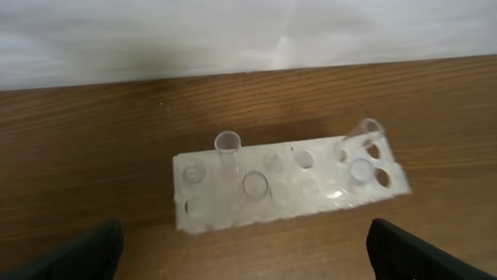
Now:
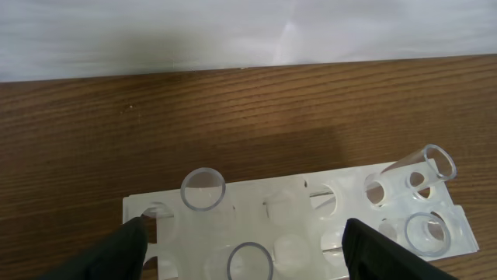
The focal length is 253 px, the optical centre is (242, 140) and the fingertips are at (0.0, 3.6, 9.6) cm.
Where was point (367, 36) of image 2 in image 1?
[347, 45]
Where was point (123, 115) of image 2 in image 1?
[156, 110]
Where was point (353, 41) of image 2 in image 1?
[336, 49]
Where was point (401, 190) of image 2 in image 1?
[357, 152]
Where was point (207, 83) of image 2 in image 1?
[219, 85]
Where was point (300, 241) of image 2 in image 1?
[288, 185]
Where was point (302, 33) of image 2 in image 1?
[294, 43]
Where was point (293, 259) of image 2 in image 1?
[283, 198]
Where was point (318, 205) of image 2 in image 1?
[300, 164]
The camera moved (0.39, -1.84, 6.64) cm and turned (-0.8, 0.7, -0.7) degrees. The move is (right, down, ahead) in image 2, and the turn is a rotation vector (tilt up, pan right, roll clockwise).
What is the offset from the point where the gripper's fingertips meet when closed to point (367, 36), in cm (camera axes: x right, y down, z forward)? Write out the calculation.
Same point in image 1: (347, 45)
Lens distortion: small
Corrected for the turn = (347, 45) rotated by (0.8, -0.7, 0.7) degrees = (345, 43)
Shift in x = 345 - 367 = -22 px
Pixels from centre = 345 - 242 = 103 px
Depth = (focal length * move right - pixels from centre * move ahead) / shift = (253 * 0.39 - 103 * 6.64) / (-22) = (98.67 - 683.92) / (-22) = -585.25 / (-22) = 26.6 cm
Right of the camera: about 13.3 cm
Down from the camera: about -11.0 cm
Offset = (right, down, depth) - fingertips = (13.3, -11.0, 26.6) - (0.0, 3.6, 9.6) = (13.3, -14.6, 17.0) cm
Would the fingertips close on that exact spot? no
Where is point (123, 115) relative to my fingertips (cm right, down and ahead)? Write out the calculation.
Same point in image 1: (156, 110)
Lens distortion: small
Corrected for the turn = (156, 110) rotated by (0.8, -0.7, 0.7) degrees = (153, 105)
Shift in x = 153 - 123 = 30 px
Pixels from centre = 153 - 242 = -89 px
Depth = (focal length * move right - pixels from centre * move ahead) / shift = (253 * 0.39 - (-89) * 6.64) / 30 = (98.67 - (-590.96)) / 30 = 689.63 / 30 = 23.0 cm
Right of the camera = (x - centre x) * depth / focal length = (123 - 242) * 23.0 / 253 = -10.8 cm
Down from the camera = (y - centre y) * depth / focal length = (115 - 140) * 23.0 / 253 = -2.3 cm
Offset = (right, down, depth) - fingertips = (-10.8, -2.3, 23.0) - (0.0, 3.6, 9.6) = (-10.8, -5.9, 13.4) cm
Would the fingertips close on that exact spot? no
